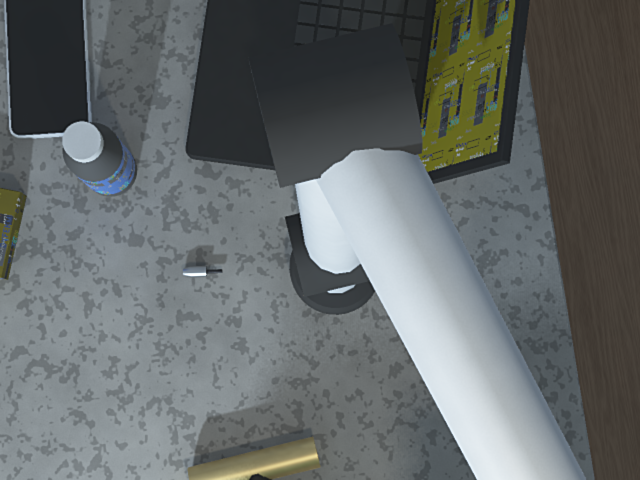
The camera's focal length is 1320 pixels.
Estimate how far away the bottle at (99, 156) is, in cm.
108.0
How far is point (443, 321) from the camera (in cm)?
59.3
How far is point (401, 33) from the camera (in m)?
1.17
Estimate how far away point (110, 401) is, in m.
1.15
